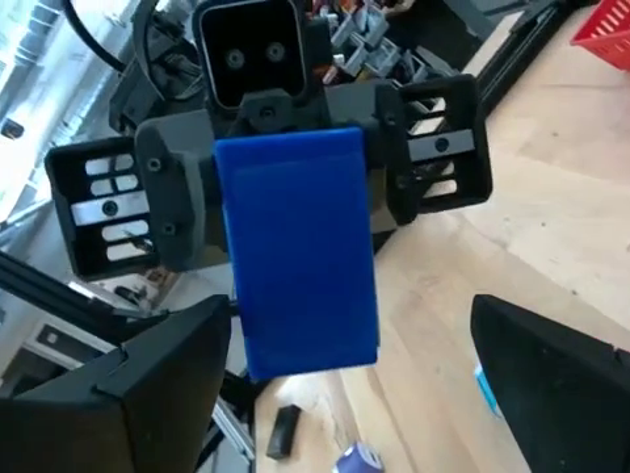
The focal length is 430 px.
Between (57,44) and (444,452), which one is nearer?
(444,452)

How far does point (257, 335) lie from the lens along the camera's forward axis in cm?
11.3

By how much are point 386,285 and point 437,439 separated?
0.230 meters

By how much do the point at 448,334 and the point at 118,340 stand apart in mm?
447

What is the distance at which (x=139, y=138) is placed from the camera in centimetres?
15.8

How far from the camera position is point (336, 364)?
11.5cm

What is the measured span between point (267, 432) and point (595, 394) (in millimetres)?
597

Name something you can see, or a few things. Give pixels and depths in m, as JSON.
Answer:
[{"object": "blue block", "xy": [297, 250], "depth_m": 0.108}]

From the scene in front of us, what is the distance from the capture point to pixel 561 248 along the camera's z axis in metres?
0.357

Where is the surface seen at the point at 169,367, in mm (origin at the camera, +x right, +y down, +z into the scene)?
(-24, 22, 71)

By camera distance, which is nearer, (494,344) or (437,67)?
(494,344)

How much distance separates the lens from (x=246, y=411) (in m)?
0.678

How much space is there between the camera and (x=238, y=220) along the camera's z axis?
105 millimetres

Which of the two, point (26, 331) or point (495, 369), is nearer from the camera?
point (495, 369)

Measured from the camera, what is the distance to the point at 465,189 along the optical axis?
0.190 m

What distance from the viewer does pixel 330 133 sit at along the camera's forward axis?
10.3 centimetres

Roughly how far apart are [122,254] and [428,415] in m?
0.305

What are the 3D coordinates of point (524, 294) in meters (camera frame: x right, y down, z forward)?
(0.178, 0.050, 0.363)
